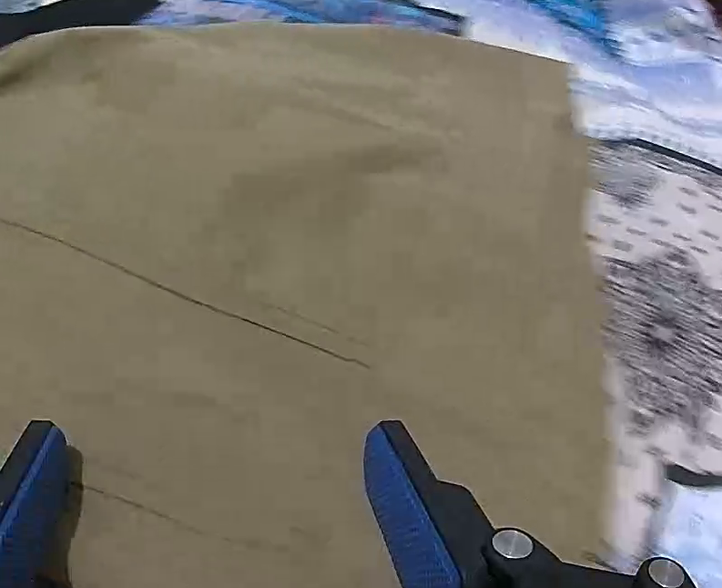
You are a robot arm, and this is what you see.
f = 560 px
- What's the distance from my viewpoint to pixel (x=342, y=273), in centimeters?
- It's roughly 15 centimeters from the lens.
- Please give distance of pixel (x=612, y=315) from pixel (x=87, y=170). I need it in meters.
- I get 0.23 meters.
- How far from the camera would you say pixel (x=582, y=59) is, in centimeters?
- Maybe 35 centimeters.
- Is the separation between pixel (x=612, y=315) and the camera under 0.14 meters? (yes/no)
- No.
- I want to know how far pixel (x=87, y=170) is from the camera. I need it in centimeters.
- 15 centimeters, roughly.
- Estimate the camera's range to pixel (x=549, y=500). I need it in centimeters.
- Pixel (x=549, y=500) sits about 12 centimeters away.
